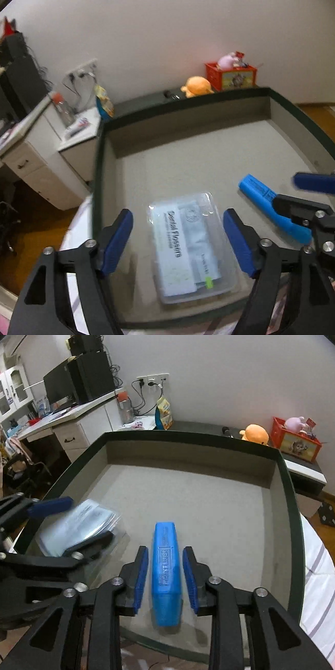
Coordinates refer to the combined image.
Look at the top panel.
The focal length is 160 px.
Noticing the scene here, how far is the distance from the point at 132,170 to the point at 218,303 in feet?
0.617

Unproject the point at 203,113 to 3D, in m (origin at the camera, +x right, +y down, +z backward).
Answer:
(0.052, -0.079, -0.220)

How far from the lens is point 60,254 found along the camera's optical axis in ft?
0.210

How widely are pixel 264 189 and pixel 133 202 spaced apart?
0.483 feet

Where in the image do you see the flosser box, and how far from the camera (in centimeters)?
(193, 247), 11.1 centimeters

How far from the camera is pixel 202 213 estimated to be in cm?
13.0

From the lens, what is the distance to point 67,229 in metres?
0.955

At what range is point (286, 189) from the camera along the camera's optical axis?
151 mm

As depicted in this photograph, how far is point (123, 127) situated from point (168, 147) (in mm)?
70

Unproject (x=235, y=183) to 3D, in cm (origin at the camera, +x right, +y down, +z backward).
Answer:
(7.9, 1.8, -17.2)

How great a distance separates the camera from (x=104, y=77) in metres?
0.915

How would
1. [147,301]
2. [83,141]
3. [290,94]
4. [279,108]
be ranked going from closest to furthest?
[147,301] → [279,108] → [83,141] → [290,94]

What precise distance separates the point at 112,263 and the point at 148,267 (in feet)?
0.252

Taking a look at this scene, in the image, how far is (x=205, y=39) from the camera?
2.693 ft

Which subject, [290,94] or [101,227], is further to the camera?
[290,94]

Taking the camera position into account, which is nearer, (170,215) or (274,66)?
(170,215)

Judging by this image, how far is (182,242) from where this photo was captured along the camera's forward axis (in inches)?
4.51

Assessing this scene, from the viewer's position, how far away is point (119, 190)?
0.610 ft
